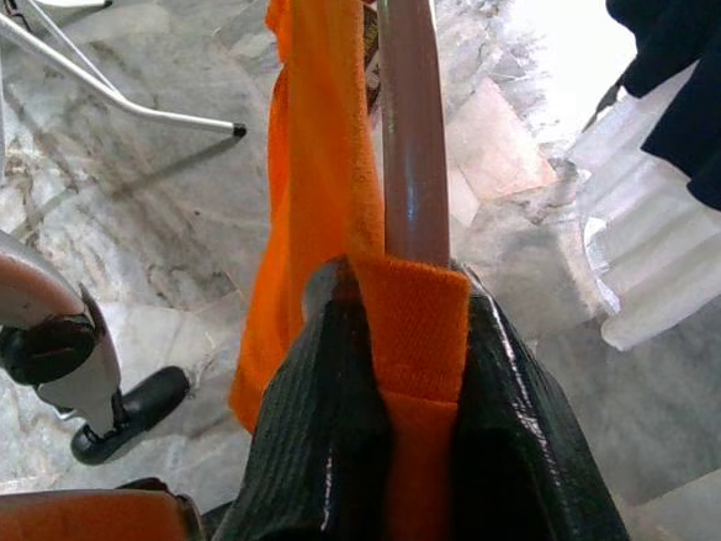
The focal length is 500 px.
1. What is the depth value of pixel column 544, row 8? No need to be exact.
Looks like 137 centimetres.
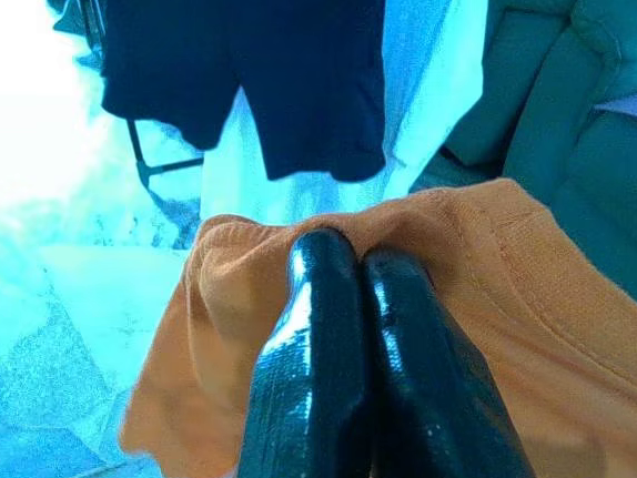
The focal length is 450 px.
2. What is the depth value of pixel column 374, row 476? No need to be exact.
Looks like 6 centimetres.
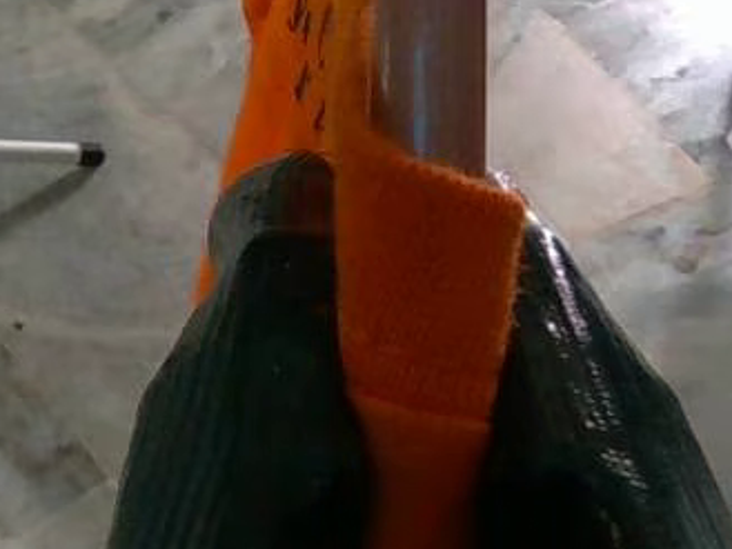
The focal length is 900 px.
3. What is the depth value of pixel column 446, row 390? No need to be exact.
Looks like 6 centimetres.
